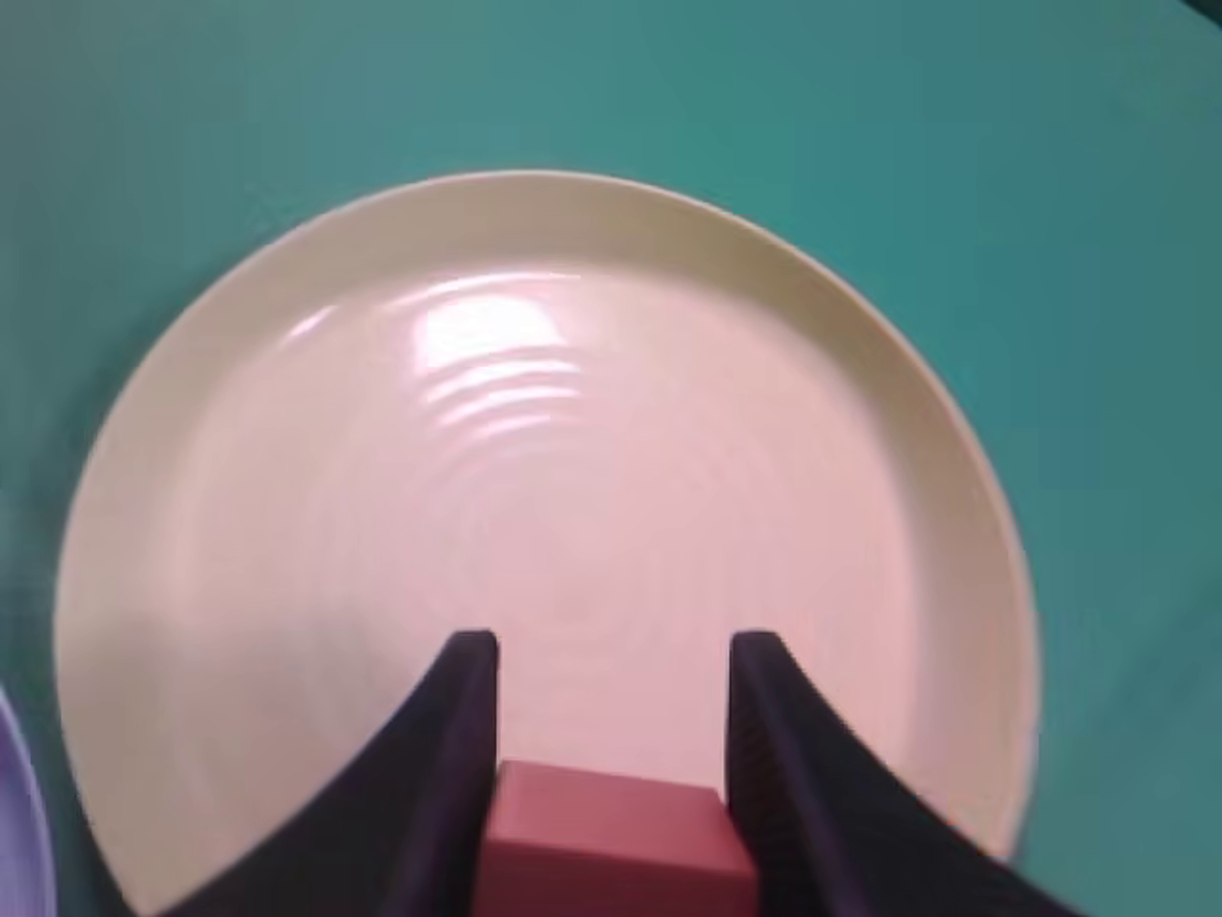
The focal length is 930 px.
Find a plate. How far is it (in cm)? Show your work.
Position in the image: (228, 440)
Endpoints: (61, 561), (1002, 496)
Size in the image = sqrt((1002 - 61)^2 + (561 - 496)^2) = 943 px
Real size: about 19.7 cm
Depth = focal length * real size / size in the image = 930 * 19.7 / 943 = 19.4 cm
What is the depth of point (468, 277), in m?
0.242
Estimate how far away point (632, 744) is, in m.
0.193
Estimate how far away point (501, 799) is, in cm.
9.2
